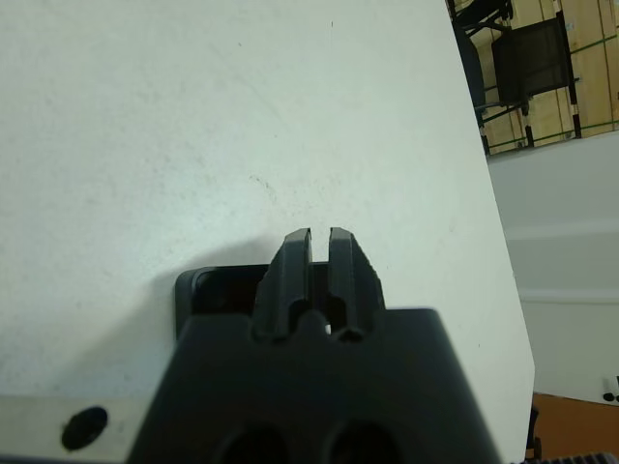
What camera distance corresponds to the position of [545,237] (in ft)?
7.27

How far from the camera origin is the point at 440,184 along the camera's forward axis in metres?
0.28

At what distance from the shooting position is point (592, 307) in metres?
2.11

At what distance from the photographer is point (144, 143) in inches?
3.61

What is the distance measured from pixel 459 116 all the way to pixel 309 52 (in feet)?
0.88

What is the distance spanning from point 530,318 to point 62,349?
9.386ft

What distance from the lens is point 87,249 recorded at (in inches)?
3.11

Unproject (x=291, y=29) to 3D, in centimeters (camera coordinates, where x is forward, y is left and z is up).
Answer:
(14.6, 1.4, 11.2)

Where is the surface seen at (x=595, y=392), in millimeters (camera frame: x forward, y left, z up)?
(1625, -1616, -848)

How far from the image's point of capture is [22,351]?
0.07 m

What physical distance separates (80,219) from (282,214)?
7.3 centimetres

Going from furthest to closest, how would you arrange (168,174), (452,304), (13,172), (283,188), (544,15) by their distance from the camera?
1. (544,15)
2. (452,304)
3. (283,188)
4. (168,174)
5. (13,172)

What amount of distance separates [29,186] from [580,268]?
294.4cm

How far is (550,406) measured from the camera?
61.68 inches

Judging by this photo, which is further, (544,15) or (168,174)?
(544,15)

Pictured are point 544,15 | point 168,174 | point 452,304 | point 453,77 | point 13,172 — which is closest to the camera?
point 13,172

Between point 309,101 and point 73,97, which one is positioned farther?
point 309,101

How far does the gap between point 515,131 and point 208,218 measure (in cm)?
261.7

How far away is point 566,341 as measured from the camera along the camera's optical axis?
198.1 centimetres

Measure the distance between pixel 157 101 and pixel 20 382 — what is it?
8.9 cm

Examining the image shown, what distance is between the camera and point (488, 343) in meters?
0.36

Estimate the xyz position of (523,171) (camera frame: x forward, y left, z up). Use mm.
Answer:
(2113, -1509, 569)
